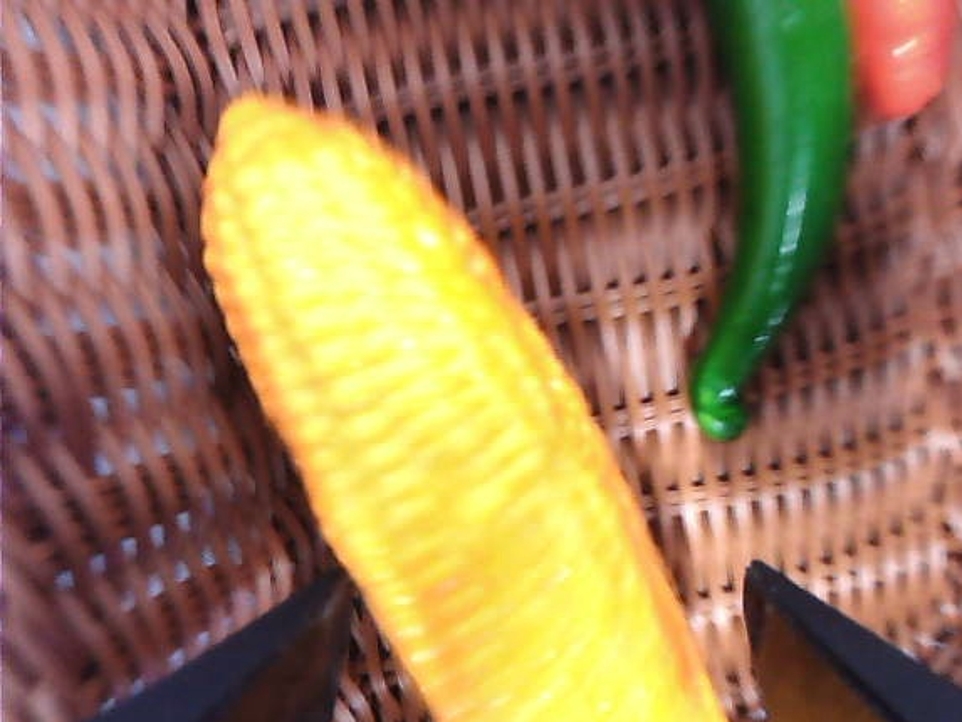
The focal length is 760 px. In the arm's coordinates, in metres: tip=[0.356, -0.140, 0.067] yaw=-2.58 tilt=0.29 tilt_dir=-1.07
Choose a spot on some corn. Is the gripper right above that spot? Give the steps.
Corn: pixel (472, 506)
Spot straight below the gripper: (555, 587)
Error right in the picture: about -0.012 m
Error up in the picture: about 0.016 m
Picture right, in the arm's axes = (cos(yaw), sin(yaw)) = (cos(-2.58), sin(-2.58)) = (-0.846, -0.533)
Picture up, in the arm's axes = (-sin(yaw), cos(yaw)) = (0.533, -0.846)
Move = error right * picture right + error up * picture up = -0.012 * (-0.846, -0.533) + 0.016 * (0.533, -0.846) = (0.019, -0.007) m
Goal = tip + move = (0.356, -0.140) + (0.019, -0.007) = (0.375, -0.147) m
Distance to move = sqrt(0.019^2 + (-0.007)^2) = 0.02025 m
Lined up (within 0.02 m)? 0.02025 >= 0.02, so no
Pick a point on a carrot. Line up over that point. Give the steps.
Carrot: pixel (899, 51)
Spot straight below the gripper: (555, 587)
Error right in the picture: about 0.060 m
Error up in the picture: about 0.090 m
Picture right, in the arm's axes = (cos(yaw), sin(yaw)) = (cos(-2.58), sin(-2.58)) = (-0.846, -0.533)
Picture up, in the arm's axes = (-sin(yaw), cos(yaw)) = (0.533, -0.846)
Move = error right * picture right + error up * picture up = 0.060 * (-0.846, -0.533) + 0.090 * (0.533, -0.846) = (-0.003, -0.108) m
Goal = tip + move = (0.356, -0.140) + (-0.003, -0.108) = (0.353, -0.248) m
Distance to move = sqrt((-0.003)^2 + (-0.108)^2) = 0.108 m
Lined up to begin with (within 0.02 m)? 0.108 >= 0.02, so no
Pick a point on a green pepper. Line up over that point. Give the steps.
Green pepper: pixel (773, 220)
Spot straight below the gripper: (555, 587)
Error right in the picture: about 0.038 m
Error up in the picture: about 0.060 m
Picture right, in the arm's axes = (cos(yaw), sin(yaw)) = (cos(-2.58), sin(-2.58)) = (-0.846, -0.533)
Picture up, in the arm's axes = (-sin(yaw), cos(yaw)) = (0.533, -0.846)
Move = error right * picture right + error up * picture up = 0.038 * (-0.846, -0.533) + 0.060 * (0.533, -0.846) = (0.000, -0.071) m
Goal = tip + move = (0.356, -0.140) + (0.000, -0.071) = (0.356, -0.211) m
Distance to move = sqrt(0.000^2 + (-0.071)^2) = 0.071 m
Lined up to begin with (within 0.02 m)? 0.071 >= 0.02, so no
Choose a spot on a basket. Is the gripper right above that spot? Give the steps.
Basket: pixel (506, 168)
Spot straight below the gripper: (555, 587)
Error right in the picture: about -0.009 m
Error up in the picture: about 0.073 m
Picture right, in the arm's axes = (cos(yaw), sin(yaw)) = (cos(-2.58), sin(-2.58)) = (-0.846, -0.533)
Picture up, in the arm's axes = (-sin(yaw), cos(yaw)) = (0.533, -0.846)
Move = error right * picture right + error up * picture up = -0.009 * (-0.846, -0.533) + 0.073 * (0.533, -0.846) = (0.047, -0.057) m
Goal = tip + move = (0.356, -0.140) + (0.047, -0.057) = (0.403, -0.197) m
Distance to move = sqrt(0.047^2 + (-0.057)^2) = 0.074 m
Lined up (within 0.02 m)? 0.074 >= 0.02, so no
